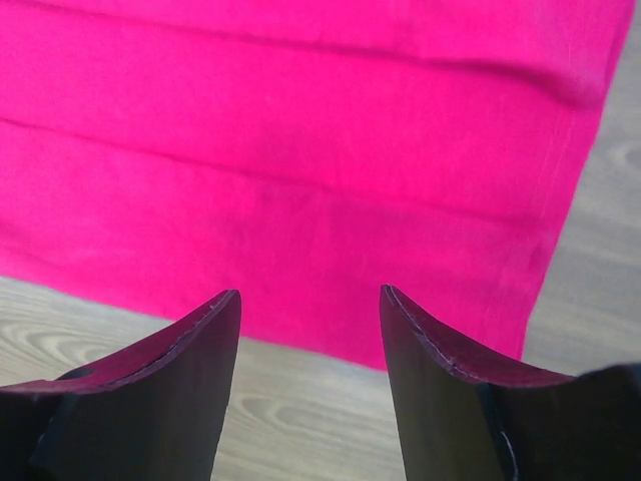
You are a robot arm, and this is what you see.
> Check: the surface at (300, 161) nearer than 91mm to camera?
Nope.
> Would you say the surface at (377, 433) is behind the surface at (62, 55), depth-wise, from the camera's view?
Yep.
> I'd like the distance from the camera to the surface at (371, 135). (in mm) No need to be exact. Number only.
220
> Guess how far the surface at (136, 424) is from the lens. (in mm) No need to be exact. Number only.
68
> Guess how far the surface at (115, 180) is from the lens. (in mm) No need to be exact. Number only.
233
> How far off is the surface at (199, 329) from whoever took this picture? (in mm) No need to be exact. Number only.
103
